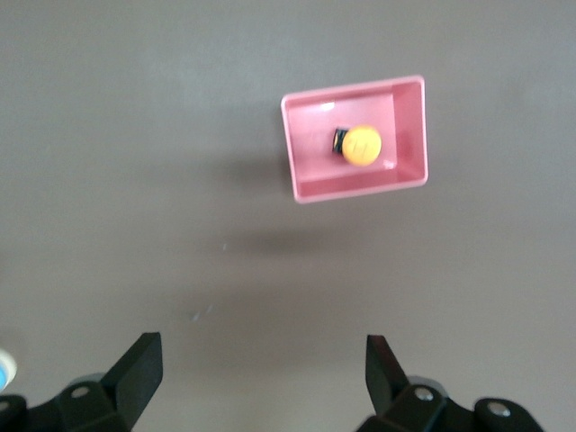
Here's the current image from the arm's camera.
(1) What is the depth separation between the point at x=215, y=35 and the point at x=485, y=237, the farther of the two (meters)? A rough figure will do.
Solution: 0.08
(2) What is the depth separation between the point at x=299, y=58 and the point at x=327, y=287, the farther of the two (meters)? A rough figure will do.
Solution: 0.08
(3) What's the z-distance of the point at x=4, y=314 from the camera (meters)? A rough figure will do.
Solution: 0.46
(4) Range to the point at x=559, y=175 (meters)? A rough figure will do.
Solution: 0.45
